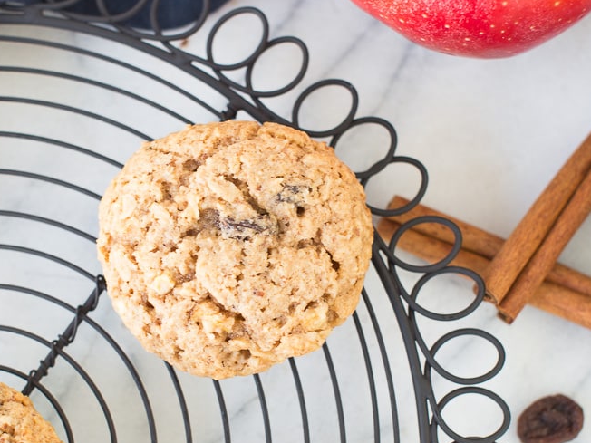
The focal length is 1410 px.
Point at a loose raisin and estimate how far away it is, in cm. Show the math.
Position in the image: (550, 421)
Edges: (518, 434), (581, 409)
Apparent span = sqrt((581 - 518)**2 + (434 - 409)**2) = 68 px
Actual span ~ 1.7 cm
Distance = focal length * actual span / apparent span = 1410 * 1.7 / 68 = 35.2 cm
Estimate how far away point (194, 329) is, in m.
0.304
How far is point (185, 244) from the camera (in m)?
0.302
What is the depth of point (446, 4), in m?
0.317
